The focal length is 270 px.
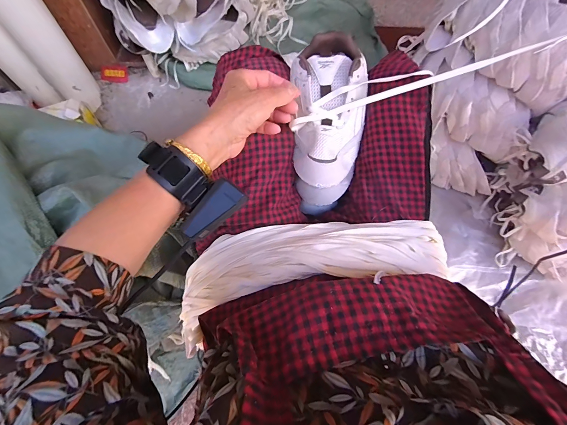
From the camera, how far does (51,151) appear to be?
0.62 metres

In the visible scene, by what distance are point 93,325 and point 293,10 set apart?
116.0cm

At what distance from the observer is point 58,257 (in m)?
0.21

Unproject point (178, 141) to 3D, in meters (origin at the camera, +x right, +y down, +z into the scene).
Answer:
(-0.099, -0.067, 0.256)

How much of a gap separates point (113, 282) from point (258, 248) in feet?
0.55

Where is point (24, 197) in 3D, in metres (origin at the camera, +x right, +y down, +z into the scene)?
(-0.465, -0.028, 0.487)

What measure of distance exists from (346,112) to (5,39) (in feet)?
3.05

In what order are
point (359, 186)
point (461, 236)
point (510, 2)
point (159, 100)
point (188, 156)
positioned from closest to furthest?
point (188, 156) → point (359, 186) → point (510, 2) → point (461, 236) → point (159, 100)

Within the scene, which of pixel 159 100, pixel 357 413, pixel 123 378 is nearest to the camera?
pixel 357 413

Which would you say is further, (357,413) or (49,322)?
(49,322)

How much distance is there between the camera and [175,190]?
10.04 inches

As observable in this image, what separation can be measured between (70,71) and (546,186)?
1304mm

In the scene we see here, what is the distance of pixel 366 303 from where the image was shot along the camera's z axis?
0.760ft

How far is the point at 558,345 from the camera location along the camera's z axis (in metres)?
0.71

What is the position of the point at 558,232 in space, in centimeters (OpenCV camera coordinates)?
(65.0, 4.6, 64.1)

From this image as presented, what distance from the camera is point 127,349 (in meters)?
0.22

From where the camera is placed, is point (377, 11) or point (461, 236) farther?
point (377, 11)

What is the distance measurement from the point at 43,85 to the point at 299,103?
910 mm

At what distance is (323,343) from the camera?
0.21m

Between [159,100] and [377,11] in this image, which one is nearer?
[159,100]

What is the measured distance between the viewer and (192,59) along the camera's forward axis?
2.777 ft

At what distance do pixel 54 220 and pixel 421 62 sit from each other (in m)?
0.89

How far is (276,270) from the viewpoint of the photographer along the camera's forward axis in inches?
12.71
